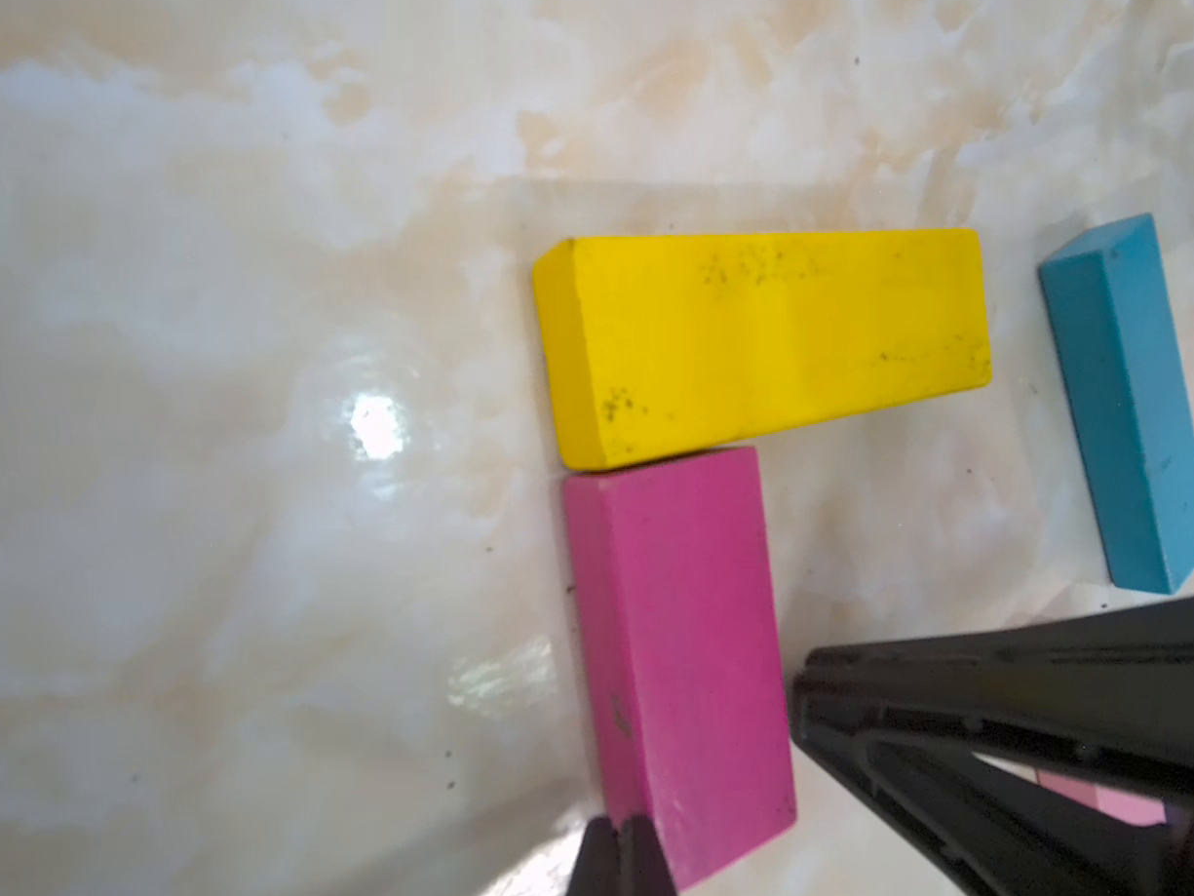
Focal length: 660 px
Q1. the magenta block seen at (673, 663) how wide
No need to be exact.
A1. About 31 mm.

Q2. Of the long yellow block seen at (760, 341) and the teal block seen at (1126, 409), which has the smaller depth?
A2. The long yellow block.

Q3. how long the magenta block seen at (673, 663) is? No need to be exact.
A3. About 59 mm.

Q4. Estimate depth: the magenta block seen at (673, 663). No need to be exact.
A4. About 95 mm.

